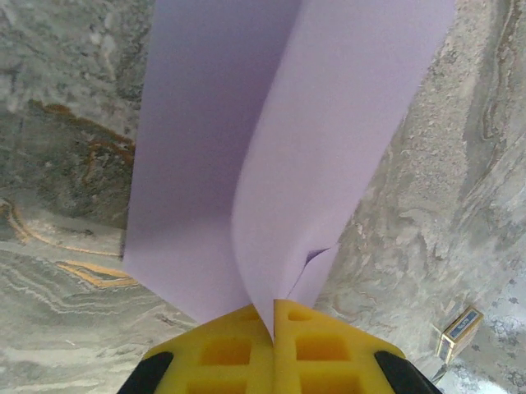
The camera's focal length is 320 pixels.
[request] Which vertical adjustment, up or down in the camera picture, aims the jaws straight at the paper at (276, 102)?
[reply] Up
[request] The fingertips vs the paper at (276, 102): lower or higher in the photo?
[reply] Lower
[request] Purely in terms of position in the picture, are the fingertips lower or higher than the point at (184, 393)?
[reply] Higher
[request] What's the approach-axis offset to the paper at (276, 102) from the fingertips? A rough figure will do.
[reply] Around 3 centimeters
